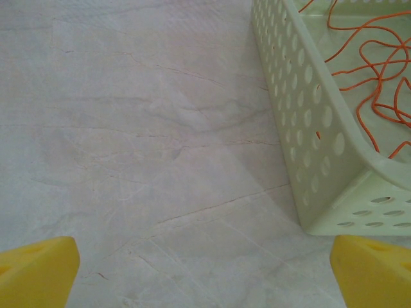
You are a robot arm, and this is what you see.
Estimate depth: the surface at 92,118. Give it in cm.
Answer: Around 20.3 cm.
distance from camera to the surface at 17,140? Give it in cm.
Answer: Around 18.8 cm.
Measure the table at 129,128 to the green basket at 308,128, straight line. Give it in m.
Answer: Around 0.130 m.
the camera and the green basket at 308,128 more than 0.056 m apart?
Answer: Yes.
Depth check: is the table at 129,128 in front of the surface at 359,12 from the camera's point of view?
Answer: Yes.
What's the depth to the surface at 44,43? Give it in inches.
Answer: Around 10.6 in.
